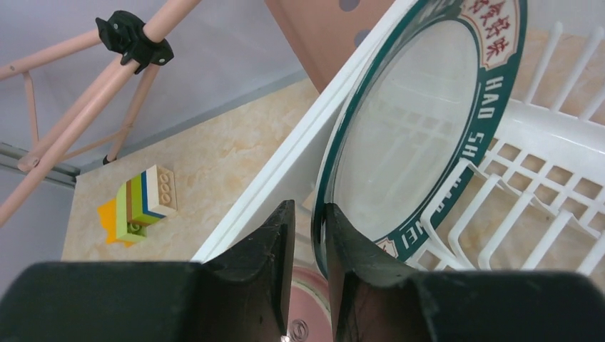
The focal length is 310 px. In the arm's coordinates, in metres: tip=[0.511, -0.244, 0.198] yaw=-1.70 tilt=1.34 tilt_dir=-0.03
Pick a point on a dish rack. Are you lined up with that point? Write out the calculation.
Dish rack: pixel (539, 172)
Going straight down, the gripper lands at: (374, 263)
Error right in the picture ≈ 0.145 m
Error up in the picture ≈ 0.063 m
Picture right, in the arm's axes = (cos(yaw), sin(yaw)) = (cos(-1.70), sin(-1.70)) = (-0.129, -0.992)
Picture up, in the arm's axes = (-sin(yaw), cos(yaw)) = (0.992, -0.129)
Move = error right × picture right + error up × picture up = 0.145 × (-0.129, -0.992) + 0.063 × (0.992, -0.129) = (0.044, -0.152) m
Goal = tip + move = (0.511, -0.244) + (0.044, -0.152) = (0.555, -0.396) m
Distance to move = √(0.044² + (-0.152)²) = 0.158 m
Lined up (within 0.02 m)? 0.158 ≥ 0.02, so no
